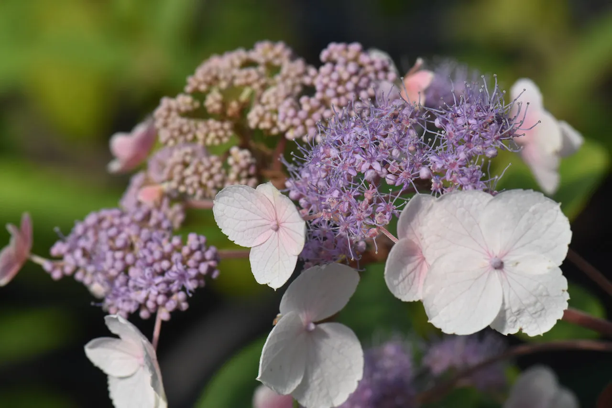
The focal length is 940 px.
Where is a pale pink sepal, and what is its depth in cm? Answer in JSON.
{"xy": [131, 146], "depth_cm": 23.1}
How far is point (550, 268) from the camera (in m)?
0.171
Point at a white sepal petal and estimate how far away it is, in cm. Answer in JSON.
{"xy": [262, 229], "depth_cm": 18.5}
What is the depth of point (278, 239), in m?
0.183
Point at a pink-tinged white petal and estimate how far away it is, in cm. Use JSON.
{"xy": [539, 135], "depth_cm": 23.0}
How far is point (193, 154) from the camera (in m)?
0.218
